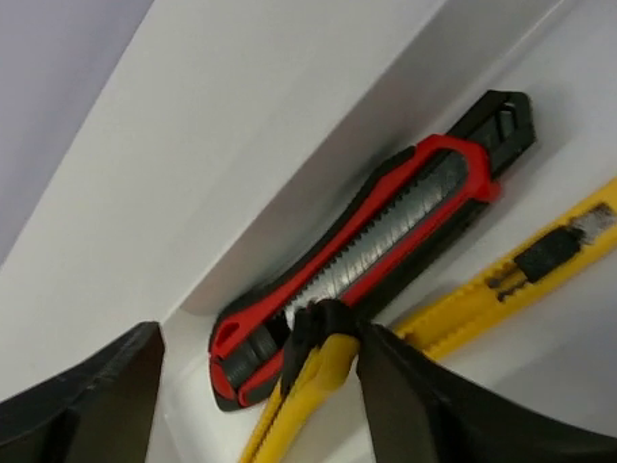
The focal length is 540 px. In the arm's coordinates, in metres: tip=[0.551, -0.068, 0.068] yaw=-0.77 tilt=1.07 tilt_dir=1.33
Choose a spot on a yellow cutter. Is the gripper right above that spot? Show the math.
Yellow cutter: at (303, 405)
Where the gripper would land: (303, 328)
Offset right in the image ≈ 0.001 m
Offset up in the image ≈ -0.023 m
Image right, in the arm's axes = (cos(yaw), sin(yaw)) = (cos(-0.77), sin(-0.77)) = (0.718, -0.696)
Image up, in the arm's axes = (-sin(yaw), cos(yaw)) = (0.696, 0.718)
Move = offset right · image right + offset up · image up = 0.001 · (0.718, -0.696) + (-0.023) · (0.696, 0.718) = (-0.015, -0.017) m
Goal = tip + move = (0.551, -0.068) + (-0.015, -0.017) = (0.536, -0.085) m
Length of the move = √((-0.015)² + (-0.017)²) = 0.023 m
Lined up (within 0.02 m)? 0.023 ≥ 0.02, so no
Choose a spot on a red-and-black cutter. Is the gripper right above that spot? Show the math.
Red-and-black cutter: at (384, 256)
Where the gripper would land: (303, 328)
Offset right in the image ≈ 0.016 m
Offset up in the image ≈ 0.022 m
Image right, in the arm's axes = (cos(yaw), sin(yaw)) = (cos(-0.77), sin(-0.77)) = (0.718, -0.696)
Image up, in the arm's axes = (-sin(yaw), cos(yaw)) = (0.696, 0.718)
Move = offset right · image right + offset up · image up = 0.016 · (0.718, -0.696) + 0.022 · (0.696, 0.718) = (0.027, 0.005) m
Goal = tip + move = (0.551, -0.068) + (0.027, 0.005) = (0.578, -0.063) m
Length of the move = √(0.027² + 0.005²) = 0.027 m
Lined up (within 0.02 m)? 0.027 ≥ 0.02, so no
